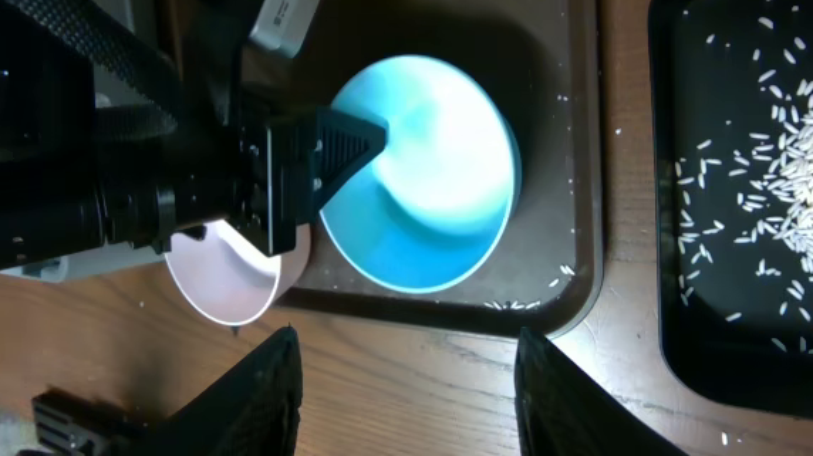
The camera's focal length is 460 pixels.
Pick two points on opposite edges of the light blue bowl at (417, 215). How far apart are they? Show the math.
True size ~ 12.2 cm
Edges: (411, 291), (435, 59)
Apparent size = sqrt((435 - 411)**2 + (291 - 59)**2) = 233 px
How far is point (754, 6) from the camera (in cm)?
19.7
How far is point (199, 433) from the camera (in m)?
0.061
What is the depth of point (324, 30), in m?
0.302
